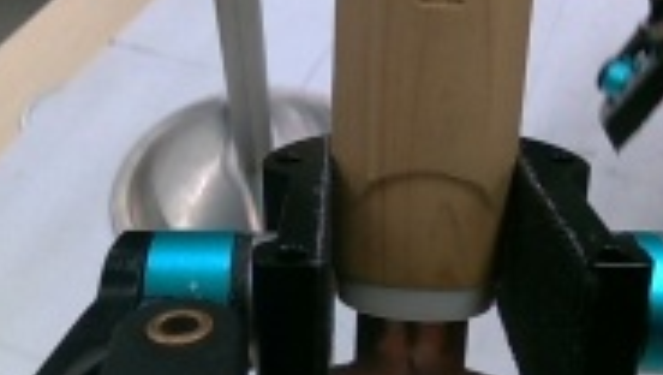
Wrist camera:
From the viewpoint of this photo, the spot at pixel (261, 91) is 35.1 centimetres away.
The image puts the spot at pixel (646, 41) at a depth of 31.4 centimetres.
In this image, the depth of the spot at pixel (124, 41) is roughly 48.3 centimetres.
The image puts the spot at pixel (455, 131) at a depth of 8.7 centimetres.
